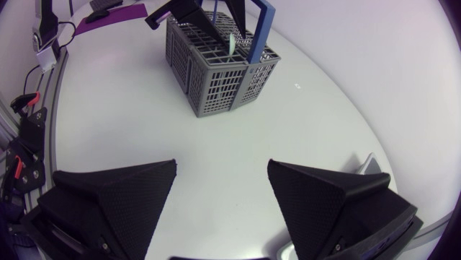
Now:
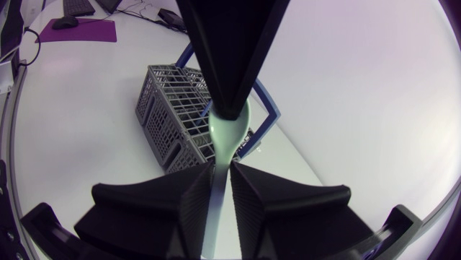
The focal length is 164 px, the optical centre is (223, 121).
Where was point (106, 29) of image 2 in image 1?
[136, 10]
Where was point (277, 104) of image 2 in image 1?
[318, 46]
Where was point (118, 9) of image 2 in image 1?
out of view
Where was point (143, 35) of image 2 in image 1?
hidden
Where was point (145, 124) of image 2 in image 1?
[171, 62]
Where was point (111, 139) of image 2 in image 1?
[141, 79]
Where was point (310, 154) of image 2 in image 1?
[359, 99]
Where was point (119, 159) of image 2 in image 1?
[146, 91]
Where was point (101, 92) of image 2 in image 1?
[135, 50]
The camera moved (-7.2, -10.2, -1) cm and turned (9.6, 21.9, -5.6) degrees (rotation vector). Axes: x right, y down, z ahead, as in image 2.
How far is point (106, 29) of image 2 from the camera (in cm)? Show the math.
Same point in image 1: (136, 10)
Lens distortion: too large to triangulate
Depth ≈ 46.0 cm
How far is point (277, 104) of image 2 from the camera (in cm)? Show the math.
Same point in image 1: (318, 46)
Lens distortion: too large to triangulate
Depth ≈ 73.3 cm
